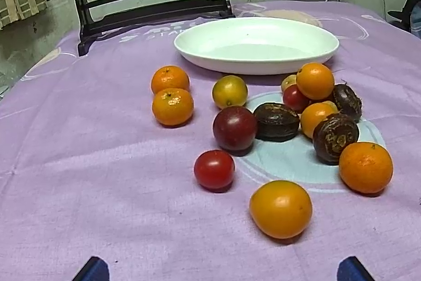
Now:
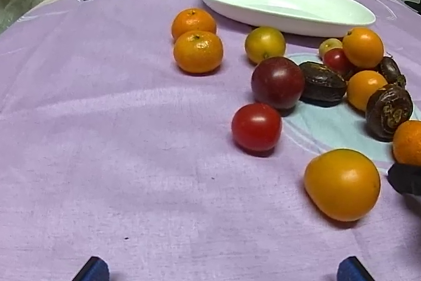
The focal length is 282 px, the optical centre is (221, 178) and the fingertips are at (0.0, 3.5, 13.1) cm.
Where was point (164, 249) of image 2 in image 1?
[143, 268]
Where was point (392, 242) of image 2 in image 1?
[331, 253]
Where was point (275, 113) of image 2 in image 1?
[228, 156]
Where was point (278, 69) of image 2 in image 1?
[231, 118]
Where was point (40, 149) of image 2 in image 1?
[50, 198]
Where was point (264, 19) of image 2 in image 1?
[231, 66]
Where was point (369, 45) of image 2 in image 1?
[318, 78]
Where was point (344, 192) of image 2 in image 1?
[276, 216]
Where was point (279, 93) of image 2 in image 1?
[233, 138]
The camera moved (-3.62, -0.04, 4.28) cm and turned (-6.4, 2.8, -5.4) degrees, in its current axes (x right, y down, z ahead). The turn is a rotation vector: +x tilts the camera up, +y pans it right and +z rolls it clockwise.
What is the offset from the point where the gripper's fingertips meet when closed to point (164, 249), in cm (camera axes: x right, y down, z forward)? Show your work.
Same point in image 1: (143, 268)
Lens distortion: too large to triangulate
Depth by eye ≈ 12.9 cm
Right of the camera ≈ -2.7 cm
Down from the camera ≈ 3.4 cm
From the fingertips = (right, down, depth) - fingertips = (-2.7, 3.4, 12.9) - (0.0, 3.5, 13.1) = (-2.7, -0.1, -0.2) cm
Would the fingertips close on that exact spot? maybe
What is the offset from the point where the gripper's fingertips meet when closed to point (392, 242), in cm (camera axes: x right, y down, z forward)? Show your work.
Same point in image 1: (331, 253)
Lens distortion: too large to triangulate
Depth by eye ≈ 13.2 cm
Right of the camera ≈ 9.5 cm
Down from the camera ≈ 3.6 cm
From the fingertips = (right, down, depth) - fingertips = (9.5, 3.6, 13.2) - (0.0, 3.5, 13.1) = (9.5, 0.1, 0.1) cm
Would the fingertips close on that exact spot? no
